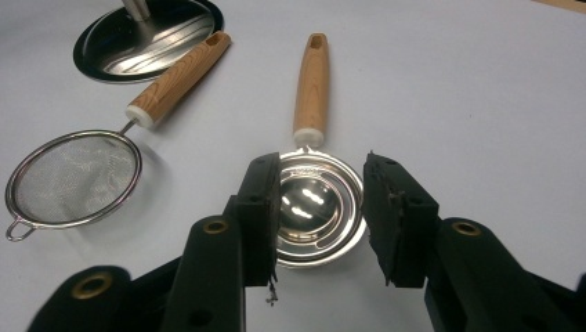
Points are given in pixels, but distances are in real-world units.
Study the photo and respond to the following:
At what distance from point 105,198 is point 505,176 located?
0.255 metres

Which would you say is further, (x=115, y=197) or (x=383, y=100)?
(x=383, y=100)

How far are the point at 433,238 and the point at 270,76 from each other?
20.7 centimetres

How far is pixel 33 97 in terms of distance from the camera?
0.847 feet

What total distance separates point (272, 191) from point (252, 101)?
16.2cm

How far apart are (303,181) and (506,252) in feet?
0.403

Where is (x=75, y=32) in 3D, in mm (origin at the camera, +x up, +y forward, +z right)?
(141, 313, -228)

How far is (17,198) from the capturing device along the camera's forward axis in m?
0.163

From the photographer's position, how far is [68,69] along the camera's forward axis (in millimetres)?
277

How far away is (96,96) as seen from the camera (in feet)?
0.835

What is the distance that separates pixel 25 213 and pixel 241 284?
0.553ft

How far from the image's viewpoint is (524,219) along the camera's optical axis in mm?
169

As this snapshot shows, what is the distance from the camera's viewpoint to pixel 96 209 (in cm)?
19.2

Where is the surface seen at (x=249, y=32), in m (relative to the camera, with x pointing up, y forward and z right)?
(0.130, 0.290, -0.041)

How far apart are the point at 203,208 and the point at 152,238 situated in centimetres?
3.4

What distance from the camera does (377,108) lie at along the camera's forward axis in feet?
0.731

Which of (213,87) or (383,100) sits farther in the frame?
(213,87)

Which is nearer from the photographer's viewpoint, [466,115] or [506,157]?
[506,157]

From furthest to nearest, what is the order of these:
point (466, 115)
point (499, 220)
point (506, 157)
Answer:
point (466, 115), point (506, 157), point (499, 220)

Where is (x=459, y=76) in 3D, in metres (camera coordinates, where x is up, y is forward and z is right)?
(0.071, 0.236, 0.133)

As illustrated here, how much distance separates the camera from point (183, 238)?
0.177 m

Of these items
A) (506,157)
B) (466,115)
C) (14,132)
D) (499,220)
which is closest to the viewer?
(499,220)

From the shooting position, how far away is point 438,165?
0.632 feet
